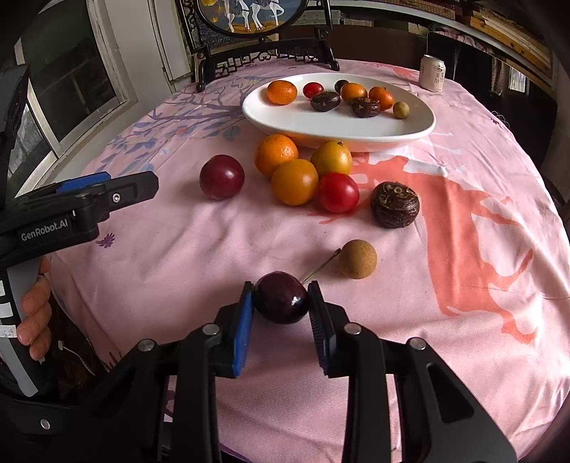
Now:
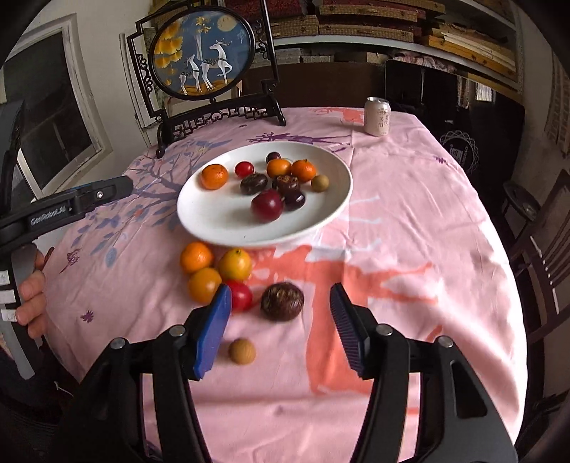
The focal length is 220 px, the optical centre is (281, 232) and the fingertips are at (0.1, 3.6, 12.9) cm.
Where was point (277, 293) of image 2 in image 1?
[395, 189]
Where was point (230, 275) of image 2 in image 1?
[331, 167]
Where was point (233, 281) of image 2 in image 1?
[338, 174]
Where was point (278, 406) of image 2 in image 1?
[421, 331]
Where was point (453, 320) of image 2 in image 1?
[538, 248]
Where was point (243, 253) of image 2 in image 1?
[345, 146]
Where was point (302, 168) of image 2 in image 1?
[382, 93]
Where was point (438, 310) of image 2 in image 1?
[528, 236]
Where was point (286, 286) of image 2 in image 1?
[401, 185]
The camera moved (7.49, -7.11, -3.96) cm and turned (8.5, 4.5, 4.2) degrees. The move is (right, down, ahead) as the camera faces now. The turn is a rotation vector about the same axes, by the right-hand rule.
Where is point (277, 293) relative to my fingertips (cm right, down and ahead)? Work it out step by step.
In image 1: (395, 189)
Lens distortion: too large to triangulate
Depth ≈ 19.6 cm
Right of the camera ≈ -0.4 cm
Down from the camera ≈ 5.6 cm
Offset = (right, down, depth) - fingertips = (-0.4, 5.6, 19.6) - (0.1, 3.6, 12.9) = (-0.5, 2.0, 6.7) cm
Would the fingertips close on that exact spot? no
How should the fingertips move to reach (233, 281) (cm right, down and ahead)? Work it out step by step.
In image 1: (338, 174)
Lens distortion: small
Corrected for the turn = (338, 174) rotated by (-8.5, -4.5, -4.2) degrees = (316, 205)
Disparity in x = 316 - 233 = 83 px
Pixels from centre = 316 - 281 = 35 px
Depth = (focal length × move right - pixels from centre × move ahead) / disparity = (220 × 7.49 - 35 × (-3.96)) / 83 = (1647.8 - (-138.6)) / 83 = 1786.4 / 83 = 21.5 cm
Right of the camera ≈ -4.9 cm
Down from the camera ≈ 5.0 cm
Offset = (right, down, depth) - fingertips = (-4.9, 5.0, 21.5) - (0.1, 3.6, 12.9) = (-5.0, 1.4, 8.6) cm
Would the fingertips close on that exact spot? no
